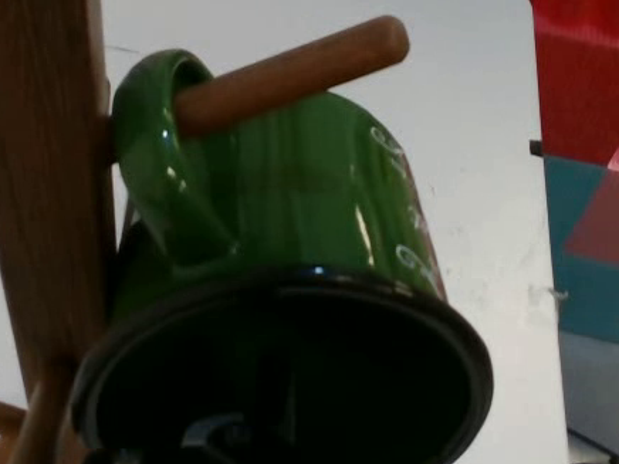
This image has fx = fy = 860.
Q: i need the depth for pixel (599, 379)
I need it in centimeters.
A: 110.0
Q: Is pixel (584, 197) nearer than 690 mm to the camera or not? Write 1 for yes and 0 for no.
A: 0
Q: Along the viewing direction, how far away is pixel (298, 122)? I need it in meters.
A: 0.187
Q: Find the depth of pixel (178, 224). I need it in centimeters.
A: 15.9
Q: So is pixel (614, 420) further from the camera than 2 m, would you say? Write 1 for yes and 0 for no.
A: 0
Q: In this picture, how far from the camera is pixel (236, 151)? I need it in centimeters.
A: 17.9
